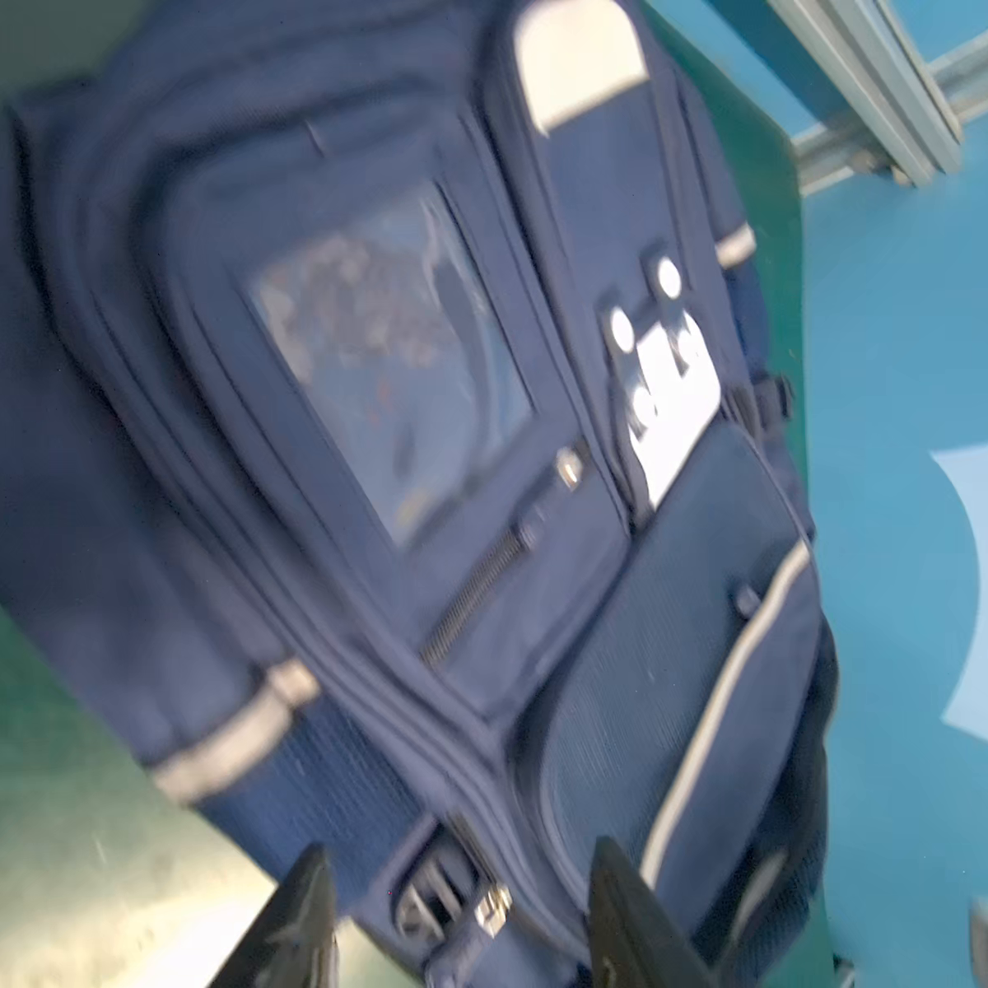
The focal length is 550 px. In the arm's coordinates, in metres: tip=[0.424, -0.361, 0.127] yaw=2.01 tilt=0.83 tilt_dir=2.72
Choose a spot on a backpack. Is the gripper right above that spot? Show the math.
Backpack: pixel (358, 471)
Spot straight below the gripper: (302, 723)
Gap right in the image ≈ 0.012 m
Gap up in the image ≈ 0.064 m
Image right, in the arm's axes = (cos(yaw), sin(yaw)) = (cos(2.01), sin(2.01)) = (-0.425, 0.905)
Image up, in the arm's axes = (-sin(yaw), cos(yaw)) = (-0.905, -0.425)
Move = gap right × image right + gap up × image up = 0.012 × (-0.425, 0.905) + 0.064 × (-0.905, -0.425) = (-0.063, -0.016) m
Goal = tip + move = (0.424, -0.361) + (-0.063, -0.016) = (0.361, -0.377) m
Distance to move = √((-0.063)² + (-0.016)²) = 0.065 m
Lined up (within 0.02 m)? 0.065 ≥ 0.02, so no
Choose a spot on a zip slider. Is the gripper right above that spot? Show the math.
Zip slider: pixel (468, 941)
Spot straight below the gripper: (302, 723)
Gap right in the image ≈ 0.062 m
Gap up in the image ≈ -0.083 m
Image right, in the arm's axes = (cos(yaw), sin(yaw)) = (cos(2.01), sin(2.01)) = (-0.425, 0.905)
Image up, in the arm's axes = (-sin(yaw), cos(yaw)) = (-0.905, -0.425)
Move = gap right × image right + gap up × image up = 0.062 × (-0.425, 0.905) + (-0.083) × (-0.905, -0.425) = (0.049, 0.091) m
Goal = tip + move = (0.424, -0.361) + (0.049, 0.091) = (0.473, -0.270) m
Distance to move = √(0.049² + 0.091²) = 0.103 m
Lined up (within 0.02 m)? 0.103 ≥ 0.02, so no
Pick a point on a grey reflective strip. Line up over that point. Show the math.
Grey reflective strip: pixel (199, 770)
Spot straight below the gripper: (302, 723)
Gap right in the image ≈ -0.025 m
Gap up in the image ≈ -0.006 m
Image right, in the arm's axes = (cos(yaw), sin(yaw)) = (cos(2.01), sin(2.01)) = (-0.425, 0.905)
Image up, in the arm's axes = (-sin(yaw), cos(yaw)) = (-0.905, -0.425)
Move = gap right × image right + gap up × image up = -0.025 × (-0.425, 0.905) + (-0.006) × (-0.905, -0.425) = (0.016, -0.020) m
Goal = tip + move = (0.424, -0.361) + (0.016, -0.020) = (0.440, -0.381) m
Distance to move = √(0.016² + (-0.020)²) = 0.026 m
Lined up to begin with (within 0.02 m)? 0.026 ≥ 0.02, so no
